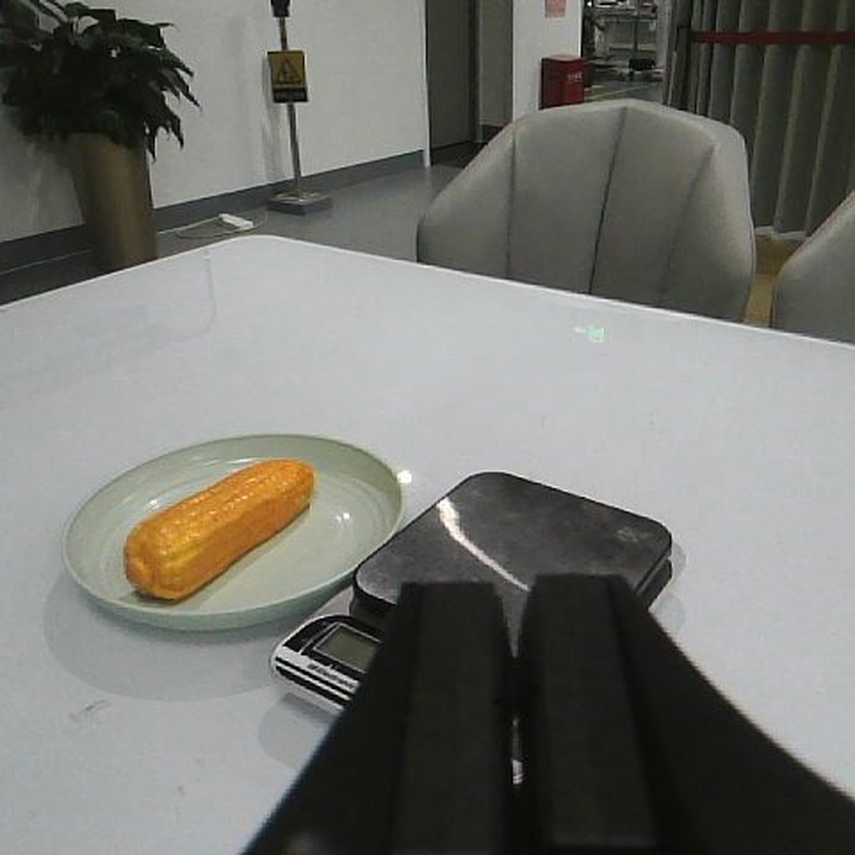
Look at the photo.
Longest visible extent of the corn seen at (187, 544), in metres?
0.129m
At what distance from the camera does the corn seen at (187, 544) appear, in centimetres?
48.1cm
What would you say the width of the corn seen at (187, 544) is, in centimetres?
4.5cm
